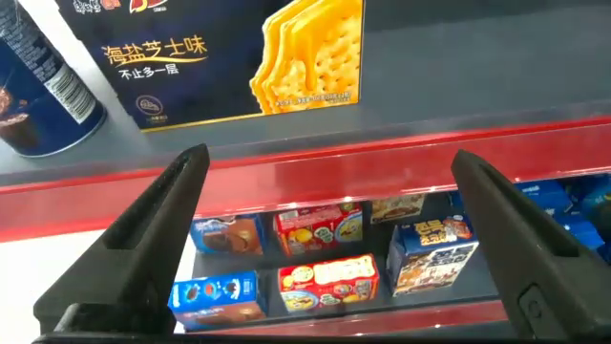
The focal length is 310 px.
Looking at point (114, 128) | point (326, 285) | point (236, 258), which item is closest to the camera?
point (114, 128)

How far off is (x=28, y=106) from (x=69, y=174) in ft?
0.157

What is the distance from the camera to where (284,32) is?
0.591ft

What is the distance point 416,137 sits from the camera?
8.22 inches

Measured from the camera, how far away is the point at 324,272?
18.05 inches

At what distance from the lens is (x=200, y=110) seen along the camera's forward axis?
217 millimetres

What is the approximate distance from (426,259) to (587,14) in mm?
309

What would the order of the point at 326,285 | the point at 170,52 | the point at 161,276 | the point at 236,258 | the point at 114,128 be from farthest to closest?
the point at 236,258, the point at 326,285, the point at 114,128, the point at 170,52, the point at 161,276

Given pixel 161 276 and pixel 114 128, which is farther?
pixel 114 128

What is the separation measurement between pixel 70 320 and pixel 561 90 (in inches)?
11.53

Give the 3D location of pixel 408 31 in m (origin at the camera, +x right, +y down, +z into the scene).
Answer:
(0.093, -0.131, 0.281)

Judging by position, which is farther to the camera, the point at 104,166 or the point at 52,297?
the point at 104,166

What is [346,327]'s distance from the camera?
1.648ft

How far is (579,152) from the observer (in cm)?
20.8

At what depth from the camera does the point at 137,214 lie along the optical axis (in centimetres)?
8.8

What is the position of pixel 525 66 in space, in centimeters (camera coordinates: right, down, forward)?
(17.1, -8.5, 24.0)

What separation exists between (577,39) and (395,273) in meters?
0.342

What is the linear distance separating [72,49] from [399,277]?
0.479 metres

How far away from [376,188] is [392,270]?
0.310m

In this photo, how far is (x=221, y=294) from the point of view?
453 millimetres

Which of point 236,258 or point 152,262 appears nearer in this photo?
point 152,262

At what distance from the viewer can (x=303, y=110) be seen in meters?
0.225

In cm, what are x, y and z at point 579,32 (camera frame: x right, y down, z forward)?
(23.3, -12.2, 26.2)
